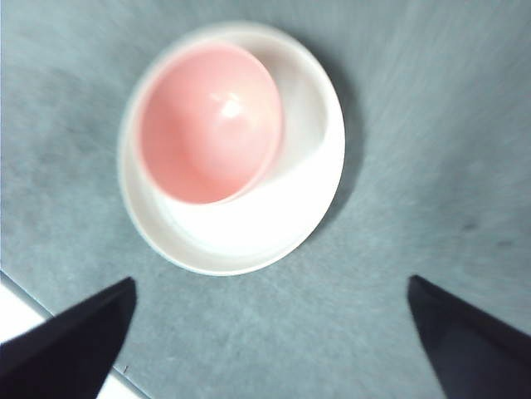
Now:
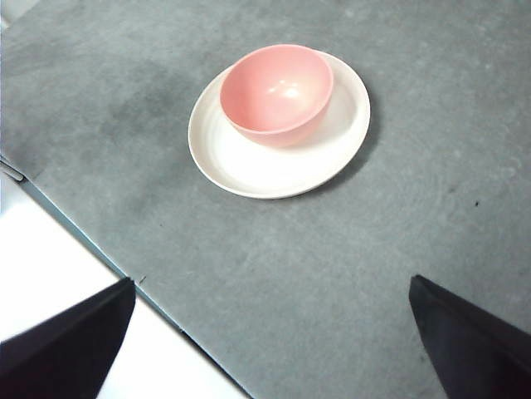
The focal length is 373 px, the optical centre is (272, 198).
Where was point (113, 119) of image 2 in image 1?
[42, 164]
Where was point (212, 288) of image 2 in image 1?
[200, 375]
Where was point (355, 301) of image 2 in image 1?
[360, 386]
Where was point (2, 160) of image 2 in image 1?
out of view
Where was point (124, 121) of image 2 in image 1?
[54, 166]
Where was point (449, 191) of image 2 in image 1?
[465, 228]
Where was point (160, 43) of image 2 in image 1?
[63, 40]
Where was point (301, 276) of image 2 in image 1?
[294, 357]
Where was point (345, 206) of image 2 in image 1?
[332, 261]
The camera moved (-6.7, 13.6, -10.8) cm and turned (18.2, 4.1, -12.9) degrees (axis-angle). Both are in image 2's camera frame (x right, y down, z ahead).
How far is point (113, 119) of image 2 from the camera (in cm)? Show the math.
Match in image 1: (42, 164)
Lens distortion: small
Corrected for the turn = (42, 164) rotated by (-18.2, -4.1, 12.9) degrees = (4, 227)
Parallax in x = 4 - 113 = -109 px
Pixels from centre = 4 - 272 = -268 px
Depth = (focal length × move right - pixels from centre × move ahead) / parallax = (373 × (-6.7) - (-268) × (-10.8)) / (-109) = (-2499.1 - 2894.4) / (-109) = -5393.5 / (-109) = 49.5 cm
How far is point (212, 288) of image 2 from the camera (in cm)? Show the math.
Match in image 1: (200, 375)
Lens distortion: small
Corrected for the turn = (200, 375) rotated by (-18.2, -4.1, 12.9) degrees = (87, 526)
Parallax in y = 526 - 288 = 238 px
Pixels from centre = 526 - 198 = 328 px
Depth = (focal length × move down - pixels from centre × move ahead) / parallax = (373 × 13.6 - 328 × (-10.8)) / 238 = (5072.8 - (-3542.4)) / 238 = 8615.2 / 238 = 36.2 cm
